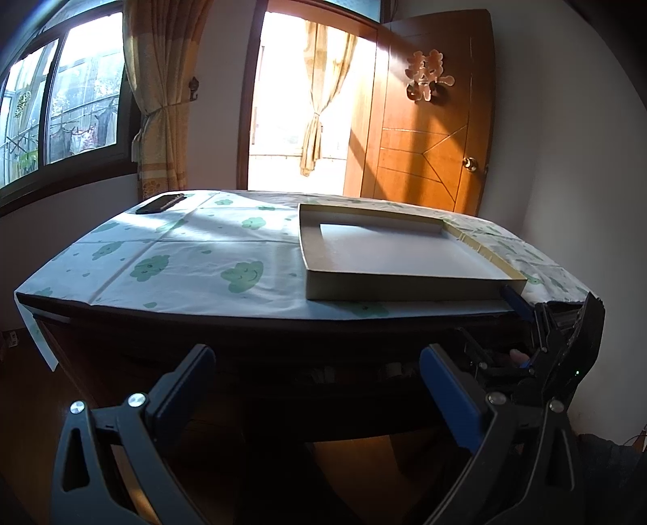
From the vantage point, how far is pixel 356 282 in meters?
0.220

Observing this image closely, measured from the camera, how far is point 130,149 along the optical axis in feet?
2.479

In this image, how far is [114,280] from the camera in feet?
0.653

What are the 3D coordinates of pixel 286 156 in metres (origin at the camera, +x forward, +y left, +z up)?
(2.518, 0.337, 1.341)

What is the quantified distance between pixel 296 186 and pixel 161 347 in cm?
278.5

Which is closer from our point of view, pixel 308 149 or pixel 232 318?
pixel 232 318

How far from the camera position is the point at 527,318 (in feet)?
0.681

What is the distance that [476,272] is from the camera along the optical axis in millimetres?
310

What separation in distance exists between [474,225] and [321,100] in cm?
246.3

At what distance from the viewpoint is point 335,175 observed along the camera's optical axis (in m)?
2.867

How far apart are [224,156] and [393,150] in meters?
0.905

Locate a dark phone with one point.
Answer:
(160, 203)

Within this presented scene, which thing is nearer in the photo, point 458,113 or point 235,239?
point 235,239

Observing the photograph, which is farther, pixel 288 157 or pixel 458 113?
pixel 288 157

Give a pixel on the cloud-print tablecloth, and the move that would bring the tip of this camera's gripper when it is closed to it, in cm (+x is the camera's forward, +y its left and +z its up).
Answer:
(202, 259), offset (13.5, 13.2, 5.4)

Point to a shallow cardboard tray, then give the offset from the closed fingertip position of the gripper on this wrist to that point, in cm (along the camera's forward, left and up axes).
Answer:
[404,289], offset (9.9, -8.6, 2.2)

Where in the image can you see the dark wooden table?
(170, 364)

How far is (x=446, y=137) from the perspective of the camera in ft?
3.032

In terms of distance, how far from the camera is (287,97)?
7.133 ft

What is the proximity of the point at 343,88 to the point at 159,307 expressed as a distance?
3008mm

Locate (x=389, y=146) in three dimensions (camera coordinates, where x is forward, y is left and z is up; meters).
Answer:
(1.234, -0.419, 0.744)
